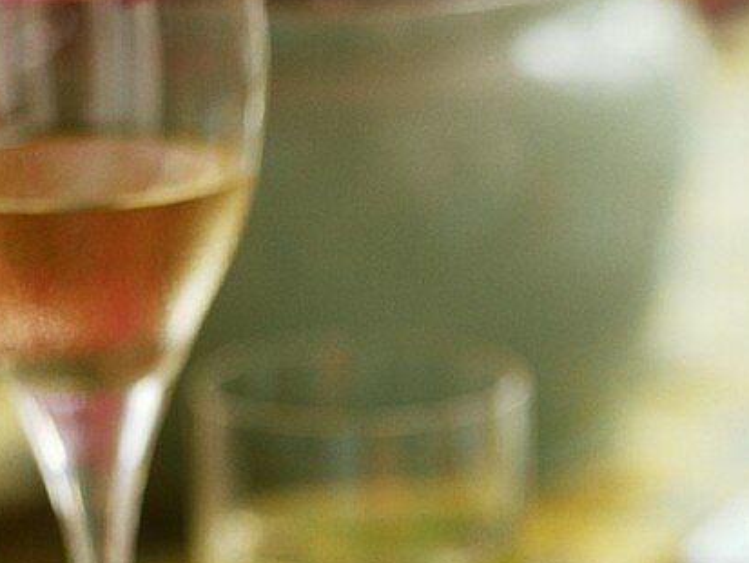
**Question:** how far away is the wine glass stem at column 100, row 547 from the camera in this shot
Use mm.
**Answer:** 1034 mm

